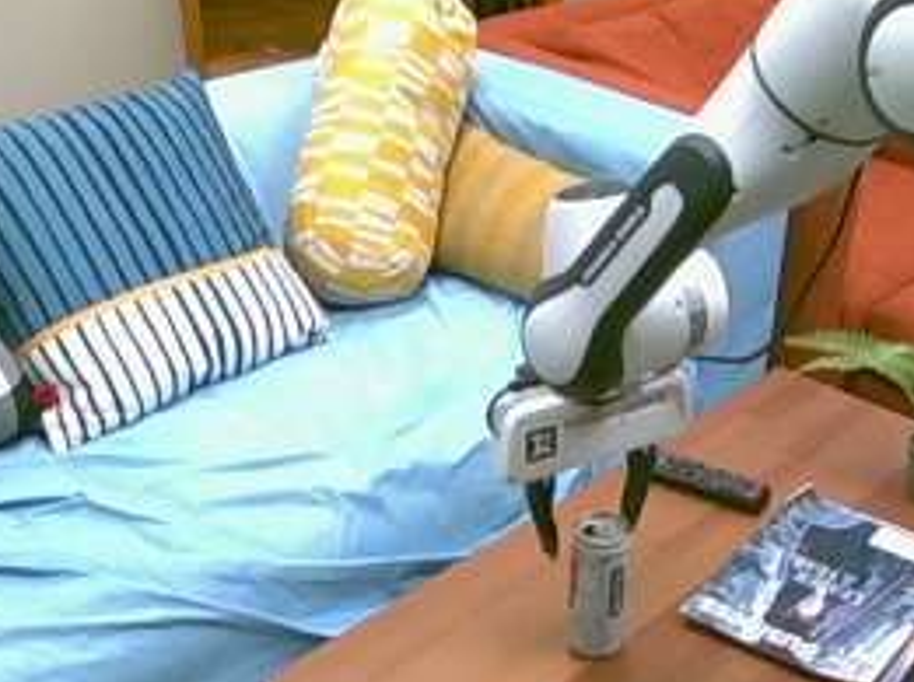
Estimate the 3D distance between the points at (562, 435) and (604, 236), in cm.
27.2
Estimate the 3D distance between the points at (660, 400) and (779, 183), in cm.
37.5
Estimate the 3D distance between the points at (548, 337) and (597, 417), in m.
0.205
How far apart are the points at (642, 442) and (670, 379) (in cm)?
6.7
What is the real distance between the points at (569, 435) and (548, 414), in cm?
3.5
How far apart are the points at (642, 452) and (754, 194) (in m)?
0.408
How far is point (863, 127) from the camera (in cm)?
88.5
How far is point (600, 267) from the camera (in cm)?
100.3
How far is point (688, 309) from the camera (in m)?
1.087
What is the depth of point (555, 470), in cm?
124.9
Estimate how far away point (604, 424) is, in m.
1.253
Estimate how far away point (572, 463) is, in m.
1.255
